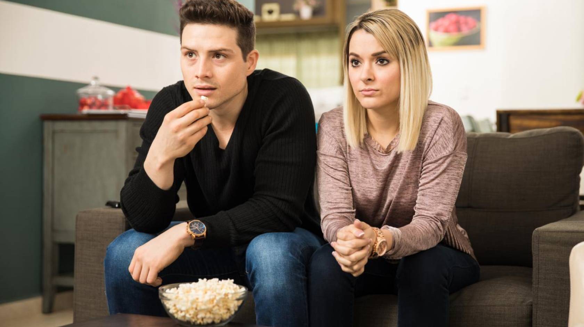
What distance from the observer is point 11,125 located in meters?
2.84

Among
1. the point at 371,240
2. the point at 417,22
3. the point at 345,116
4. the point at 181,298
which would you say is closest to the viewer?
the point at 181,298

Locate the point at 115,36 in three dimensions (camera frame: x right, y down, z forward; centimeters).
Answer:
(-96, -69, 342)

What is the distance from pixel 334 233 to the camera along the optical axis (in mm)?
1588

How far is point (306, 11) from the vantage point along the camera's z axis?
807 cm

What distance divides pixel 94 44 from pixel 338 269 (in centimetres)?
230

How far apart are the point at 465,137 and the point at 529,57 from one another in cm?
522

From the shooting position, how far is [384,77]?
1630 millimetres

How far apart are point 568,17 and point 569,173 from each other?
484 cm

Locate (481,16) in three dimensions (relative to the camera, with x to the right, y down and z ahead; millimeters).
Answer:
(2047, -1584, 6801)

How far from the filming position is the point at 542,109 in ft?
10.9

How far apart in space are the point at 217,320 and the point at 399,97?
0.87 meters

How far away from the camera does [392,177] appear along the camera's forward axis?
1.67 metres

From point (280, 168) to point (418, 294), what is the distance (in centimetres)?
49

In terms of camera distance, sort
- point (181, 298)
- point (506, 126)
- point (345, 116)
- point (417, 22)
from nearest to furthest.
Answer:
point (181, 298) < point (345, 116) < point (506, 126) < point (417, 22)

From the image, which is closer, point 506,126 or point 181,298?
point 181,298

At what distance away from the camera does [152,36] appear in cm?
371

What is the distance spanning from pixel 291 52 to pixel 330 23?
0.97 m

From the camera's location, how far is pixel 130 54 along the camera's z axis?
3.54 meters

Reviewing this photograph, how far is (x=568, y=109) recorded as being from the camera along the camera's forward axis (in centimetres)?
328

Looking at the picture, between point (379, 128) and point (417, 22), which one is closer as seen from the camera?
point (379, 128)

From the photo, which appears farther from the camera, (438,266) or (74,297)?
(74,297)

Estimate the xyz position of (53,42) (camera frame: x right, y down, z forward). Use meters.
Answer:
(-1.15, -0.58, 3.04)
